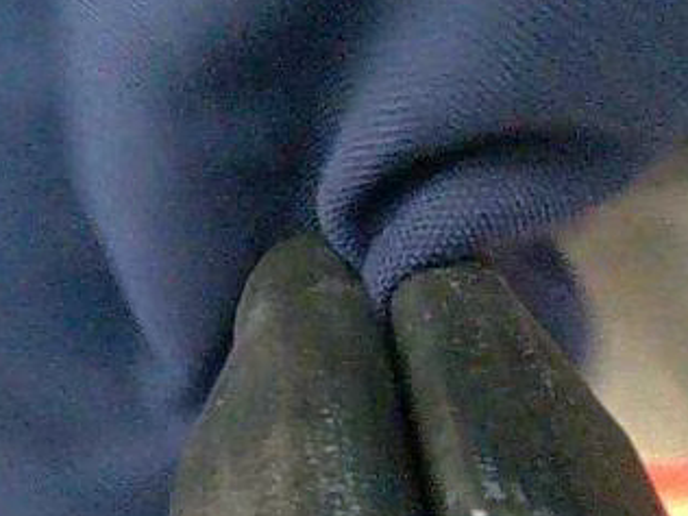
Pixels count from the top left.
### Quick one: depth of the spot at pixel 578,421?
around 2.5 in

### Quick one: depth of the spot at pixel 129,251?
around 3.8 in

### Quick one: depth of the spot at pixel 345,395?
around 2.5 in

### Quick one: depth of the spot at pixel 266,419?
around 2.5 in

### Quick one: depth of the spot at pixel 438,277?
around 2.9 in

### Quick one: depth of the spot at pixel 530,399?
around 2.5 in

